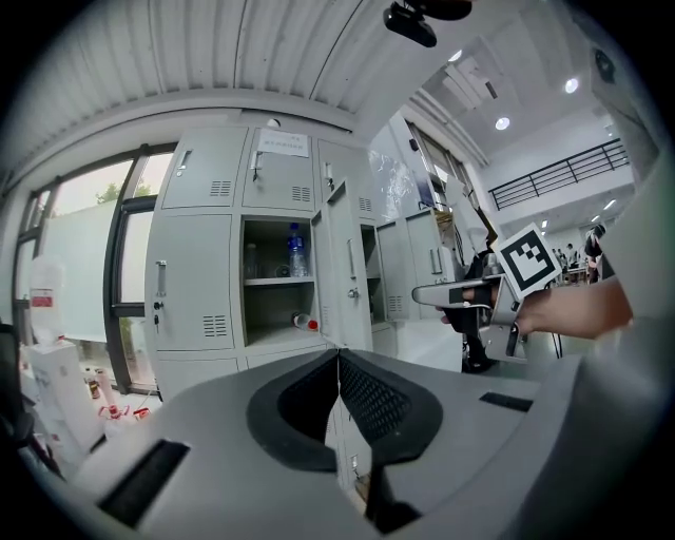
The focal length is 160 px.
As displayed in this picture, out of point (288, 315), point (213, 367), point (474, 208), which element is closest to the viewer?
point (213, 367)

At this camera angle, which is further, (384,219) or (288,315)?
(288,315)

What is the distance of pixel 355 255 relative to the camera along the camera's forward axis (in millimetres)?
337

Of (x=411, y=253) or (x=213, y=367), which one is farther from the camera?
(x=411, y=253)

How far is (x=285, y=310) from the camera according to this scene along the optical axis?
821 millimetres

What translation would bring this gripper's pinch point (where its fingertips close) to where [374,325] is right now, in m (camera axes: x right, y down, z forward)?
(0.144, 0.163, 0.505)

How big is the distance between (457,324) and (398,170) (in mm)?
1130

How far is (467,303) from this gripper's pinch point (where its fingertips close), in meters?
0.170

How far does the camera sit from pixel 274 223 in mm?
555

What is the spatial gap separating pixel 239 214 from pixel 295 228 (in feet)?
0.742

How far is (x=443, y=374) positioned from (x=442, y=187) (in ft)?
11.929

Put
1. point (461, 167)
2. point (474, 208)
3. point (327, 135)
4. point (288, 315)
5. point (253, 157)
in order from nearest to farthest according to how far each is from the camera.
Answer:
1. point (253, 157)
2. point (288, 315)
3. point (474, 208)
4. point (327, 135)
5. point (461, 167)

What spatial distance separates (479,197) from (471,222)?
5.038m

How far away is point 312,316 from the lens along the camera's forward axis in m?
0.652

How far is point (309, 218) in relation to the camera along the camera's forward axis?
569 millimetres

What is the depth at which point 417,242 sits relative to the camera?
578mm

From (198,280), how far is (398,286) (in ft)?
2.310

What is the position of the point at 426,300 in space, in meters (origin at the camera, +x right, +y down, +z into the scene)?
(0.131, 0.041, 0.214)

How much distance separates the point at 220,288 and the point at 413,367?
0.514m

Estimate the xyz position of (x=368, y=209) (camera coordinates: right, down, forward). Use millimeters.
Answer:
(144, -288, 695)

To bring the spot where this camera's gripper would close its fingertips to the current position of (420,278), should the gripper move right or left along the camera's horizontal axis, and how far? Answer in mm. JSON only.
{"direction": "right", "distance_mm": 308}

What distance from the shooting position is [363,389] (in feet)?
0.252

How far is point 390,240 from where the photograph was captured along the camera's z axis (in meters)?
0.655

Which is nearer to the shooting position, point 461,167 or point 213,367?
point 213,367

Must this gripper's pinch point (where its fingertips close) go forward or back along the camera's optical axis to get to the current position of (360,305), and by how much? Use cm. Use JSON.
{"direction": "forward", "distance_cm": 21.9}

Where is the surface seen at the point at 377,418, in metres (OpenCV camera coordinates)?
(0.021, 0.076, 0.064)

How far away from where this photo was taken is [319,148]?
63.7cm
